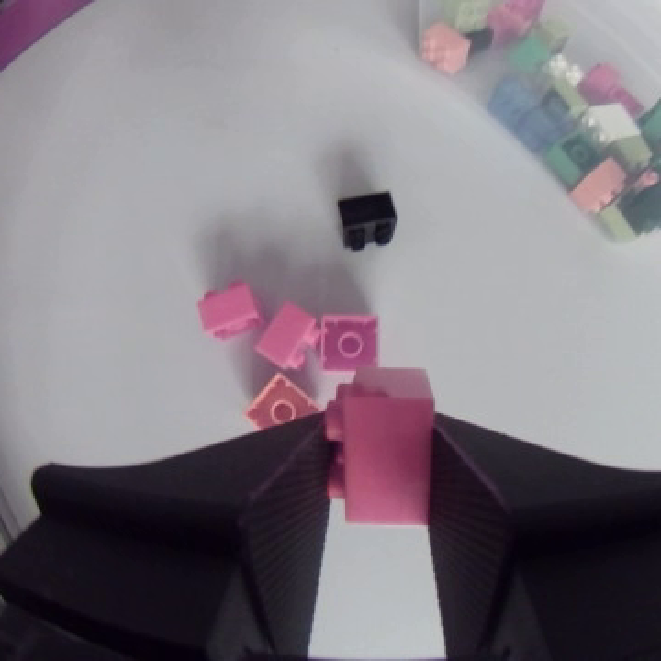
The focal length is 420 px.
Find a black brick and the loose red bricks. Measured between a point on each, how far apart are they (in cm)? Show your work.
Black brick: at (369, 219), depth: about 23.2 cm
Loose red bricks: at (287, 335), depth: about 21.5 cm
Gap in the image plane: about 7.7 cm
Depth gap = 23.2 - 21.5 = 1.7 cm
Straight-line distance = sqrt(gap in the image plane^2 + depth gap^2) = sqrt(7.7^2 + 1.7^2) = 7.9 cm
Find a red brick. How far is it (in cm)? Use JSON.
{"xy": [384, 450], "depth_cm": 8.8}
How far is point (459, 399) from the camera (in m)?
0.245
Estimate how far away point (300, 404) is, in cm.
22.0
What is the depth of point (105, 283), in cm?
24.4
